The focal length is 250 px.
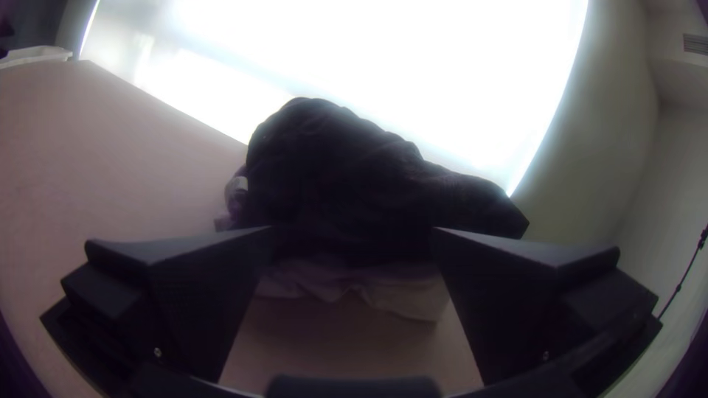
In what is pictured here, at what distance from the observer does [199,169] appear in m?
0.355

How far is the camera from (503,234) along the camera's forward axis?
25.8cm

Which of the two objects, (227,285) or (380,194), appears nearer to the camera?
(227,285)

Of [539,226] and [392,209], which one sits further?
[539,226]

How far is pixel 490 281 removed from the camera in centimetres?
6.3

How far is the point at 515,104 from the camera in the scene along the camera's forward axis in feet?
2.132

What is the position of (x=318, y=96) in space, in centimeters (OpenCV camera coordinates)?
(-9.7, -19.1, 64.8)

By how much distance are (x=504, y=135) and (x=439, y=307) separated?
0.600 meters

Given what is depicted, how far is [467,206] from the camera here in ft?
0.863

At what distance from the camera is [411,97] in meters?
0.651

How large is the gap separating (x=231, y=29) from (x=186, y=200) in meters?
0.554

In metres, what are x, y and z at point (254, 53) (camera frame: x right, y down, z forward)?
(-0.274, -0.318, 0.606)

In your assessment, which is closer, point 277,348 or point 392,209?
point 277,348

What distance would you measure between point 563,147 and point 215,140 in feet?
3.360

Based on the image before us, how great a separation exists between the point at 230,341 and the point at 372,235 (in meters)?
0.172

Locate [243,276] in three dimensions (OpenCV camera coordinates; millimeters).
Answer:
(-39, 38, 77)

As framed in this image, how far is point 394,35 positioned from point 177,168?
588mm

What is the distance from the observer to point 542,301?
41 millimetres

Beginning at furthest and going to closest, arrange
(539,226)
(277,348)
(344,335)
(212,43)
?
(539,226), (212,43), (344,335), (277,348)

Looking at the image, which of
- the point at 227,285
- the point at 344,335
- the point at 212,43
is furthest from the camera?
the point at 212,43

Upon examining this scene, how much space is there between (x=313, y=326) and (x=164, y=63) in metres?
0.852

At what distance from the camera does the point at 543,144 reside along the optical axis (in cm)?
65.4

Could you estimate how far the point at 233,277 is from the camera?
0.070m
